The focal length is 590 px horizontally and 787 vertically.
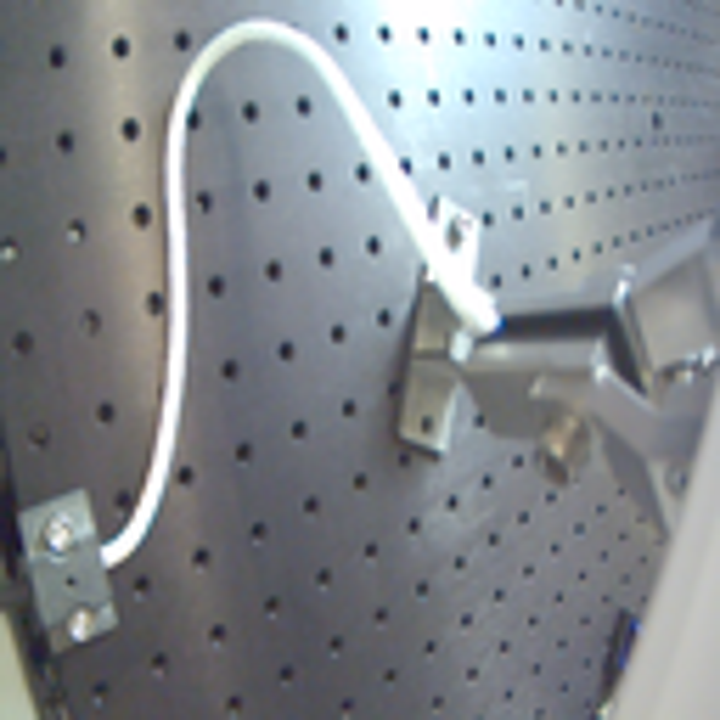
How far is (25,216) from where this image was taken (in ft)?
0.586

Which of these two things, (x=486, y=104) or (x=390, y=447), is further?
(x=486, y=104)

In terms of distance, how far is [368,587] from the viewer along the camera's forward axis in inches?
10.17

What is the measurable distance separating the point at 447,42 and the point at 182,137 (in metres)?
0.148

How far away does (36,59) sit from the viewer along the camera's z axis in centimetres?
17.9

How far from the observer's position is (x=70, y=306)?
188 mm

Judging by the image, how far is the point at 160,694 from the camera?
0.204m

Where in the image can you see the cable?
(177, 171)

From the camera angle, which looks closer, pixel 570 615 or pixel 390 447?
pixel 390 447

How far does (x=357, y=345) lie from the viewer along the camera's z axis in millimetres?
255

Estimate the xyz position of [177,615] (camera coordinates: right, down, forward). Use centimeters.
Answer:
(-7.1, 7.2, 20.9)

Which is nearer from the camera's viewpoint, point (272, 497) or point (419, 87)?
point (272, 497)

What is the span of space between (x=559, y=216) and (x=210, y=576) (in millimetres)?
247

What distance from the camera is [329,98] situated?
0.248 m

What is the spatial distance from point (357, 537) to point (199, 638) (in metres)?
0.077

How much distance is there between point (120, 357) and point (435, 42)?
192 millimetres

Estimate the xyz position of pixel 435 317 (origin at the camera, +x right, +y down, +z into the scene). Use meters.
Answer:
(0.032, -0.016, 0.266)

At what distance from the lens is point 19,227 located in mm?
177
